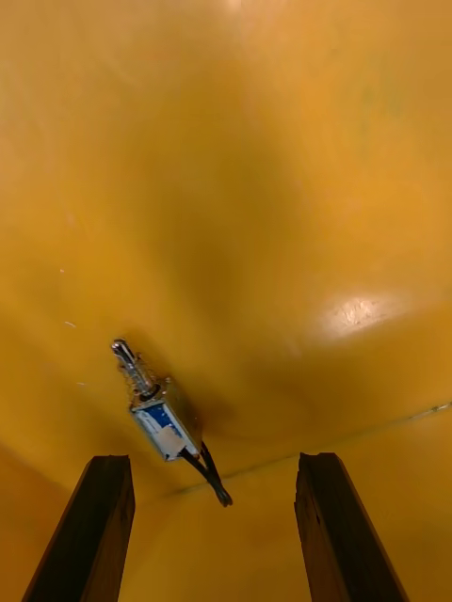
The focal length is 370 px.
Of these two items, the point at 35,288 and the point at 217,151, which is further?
the point at 35,288

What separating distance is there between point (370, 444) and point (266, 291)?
3.41 inches

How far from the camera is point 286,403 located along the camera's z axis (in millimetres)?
148

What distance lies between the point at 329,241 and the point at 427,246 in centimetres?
3.1

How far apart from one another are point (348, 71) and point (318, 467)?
0.327 feet

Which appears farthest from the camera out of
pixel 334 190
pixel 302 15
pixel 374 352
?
pixel 374 352

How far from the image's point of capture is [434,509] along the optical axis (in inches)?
4.97

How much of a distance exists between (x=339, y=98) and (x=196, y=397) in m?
0.113

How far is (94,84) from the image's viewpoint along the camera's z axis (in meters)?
0.091

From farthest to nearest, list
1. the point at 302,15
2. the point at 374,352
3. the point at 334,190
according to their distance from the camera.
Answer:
the point at 374,352
the point at 334,190
the point at 302,15

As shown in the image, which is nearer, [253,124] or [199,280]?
[253,124]

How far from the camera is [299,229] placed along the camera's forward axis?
0.110 metres

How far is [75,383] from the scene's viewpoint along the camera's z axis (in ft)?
0.469

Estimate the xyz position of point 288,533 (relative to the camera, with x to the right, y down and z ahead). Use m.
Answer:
(0.028, 0.095, 0.144)

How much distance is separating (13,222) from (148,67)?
0.194 feet

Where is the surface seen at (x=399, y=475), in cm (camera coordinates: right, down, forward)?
(7.0, 7.0, 14.0)

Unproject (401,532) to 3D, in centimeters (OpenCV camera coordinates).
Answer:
(6.4, 8.3, 12.6)

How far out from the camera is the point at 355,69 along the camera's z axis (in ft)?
0.291

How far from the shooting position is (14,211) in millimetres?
108

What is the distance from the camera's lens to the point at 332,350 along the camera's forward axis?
0.134 metres

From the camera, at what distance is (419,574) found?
0.116 metres

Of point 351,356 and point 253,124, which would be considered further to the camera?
point 351,356

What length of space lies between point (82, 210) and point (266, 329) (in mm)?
71
